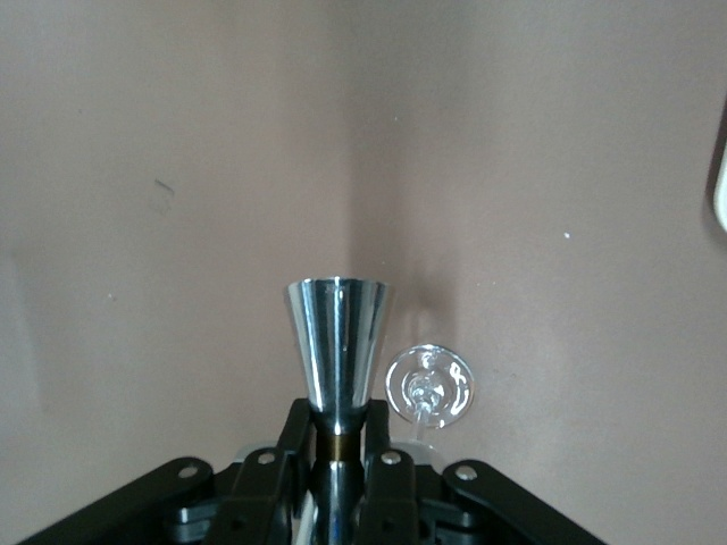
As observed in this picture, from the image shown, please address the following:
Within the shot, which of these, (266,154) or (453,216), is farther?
(266,154)

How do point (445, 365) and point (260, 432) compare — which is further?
point (260, 432)

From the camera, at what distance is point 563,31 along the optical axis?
10.37 inches

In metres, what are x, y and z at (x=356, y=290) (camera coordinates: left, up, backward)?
(0.003, -0.004, -0.136)

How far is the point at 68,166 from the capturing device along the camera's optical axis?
1.225 feet

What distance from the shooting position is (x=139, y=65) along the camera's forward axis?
0.335 m

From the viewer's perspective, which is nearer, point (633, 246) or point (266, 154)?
point (633, 246)

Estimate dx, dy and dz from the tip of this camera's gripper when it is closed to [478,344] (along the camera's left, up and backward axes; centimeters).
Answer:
(-9.2, 1.3, -15.9)

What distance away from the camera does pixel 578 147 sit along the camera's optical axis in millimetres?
276

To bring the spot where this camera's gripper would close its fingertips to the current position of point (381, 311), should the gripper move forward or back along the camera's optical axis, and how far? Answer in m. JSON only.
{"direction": "back", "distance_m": 0.022}

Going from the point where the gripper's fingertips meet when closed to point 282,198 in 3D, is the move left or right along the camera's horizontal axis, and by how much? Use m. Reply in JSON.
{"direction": "left", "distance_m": 0.054}

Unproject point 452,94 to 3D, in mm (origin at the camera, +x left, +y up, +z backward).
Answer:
(-56, 120, -287)

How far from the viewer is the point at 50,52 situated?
1.151 ft

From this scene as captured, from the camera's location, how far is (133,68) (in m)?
0.337

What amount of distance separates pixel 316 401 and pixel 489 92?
0.232 meters

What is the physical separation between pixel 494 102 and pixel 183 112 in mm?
230

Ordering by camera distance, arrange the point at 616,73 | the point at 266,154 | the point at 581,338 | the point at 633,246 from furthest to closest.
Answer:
the point at 266,154 > the point at 581,338 > the point at 633,246 > the point at 616,73

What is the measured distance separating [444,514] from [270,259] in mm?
269

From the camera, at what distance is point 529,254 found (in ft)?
0.982

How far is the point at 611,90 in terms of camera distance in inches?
10.42

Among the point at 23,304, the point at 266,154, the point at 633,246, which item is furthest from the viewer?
the point at 23,304

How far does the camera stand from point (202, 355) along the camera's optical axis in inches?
15.24

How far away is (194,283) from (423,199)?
0.204 m

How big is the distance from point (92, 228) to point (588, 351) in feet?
1.357

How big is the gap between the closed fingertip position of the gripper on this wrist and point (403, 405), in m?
0.191

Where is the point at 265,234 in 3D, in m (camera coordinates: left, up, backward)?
(0.080, 0.034, -0.344)

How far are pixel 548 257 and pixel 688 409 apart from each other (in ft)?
0.467
